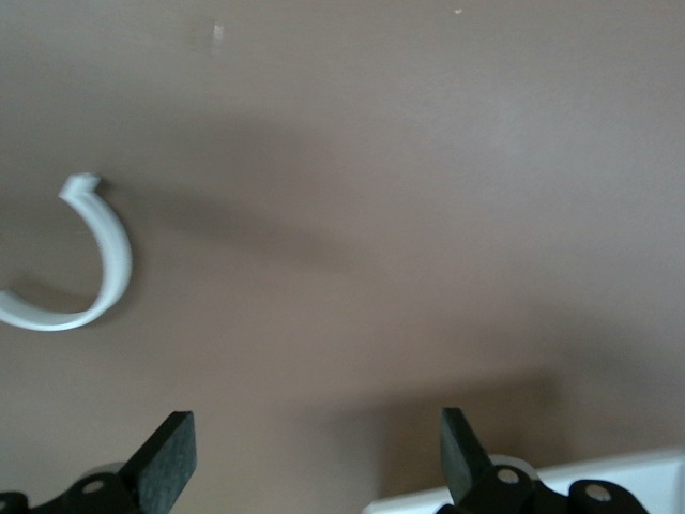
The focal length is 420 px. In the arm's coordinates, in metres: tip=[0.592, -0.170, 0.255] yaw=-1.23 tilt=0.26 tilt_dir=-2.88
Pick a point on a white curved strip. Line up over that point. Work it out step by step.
White curved strip: pixel (17, 313)
Spot straight below the gripper: (339, 235)
Gap right in the picture ≈ -0.334 m
Gap up in the picture ≈ -0.072 m
Picture right, in the arm's axes = (cos(yaw), sin(yaw)) = (cos(-1.23), sin(-1.23)) = (0.334, -0.942)
Picture up, in the arm's axes = (-sin(yaw), cos(yaw)) = (0.942, 0.334)
Move = gap right · picture right + gap up · picture up = -0.334 · (0.334, -0.942) + (-0.072) · (0.942, 0.334) = (-0.179, 0.291) m
New position = tip + move = (0.592, -0.170) + (-0.179, 0.291) = (0.413, 0.121) m
Length of the move = √((-0.179)² + 0.291²) = 0.342 m
Lined up before moving (within 0.02 m)? 0.342 ≥ 0.02, so no
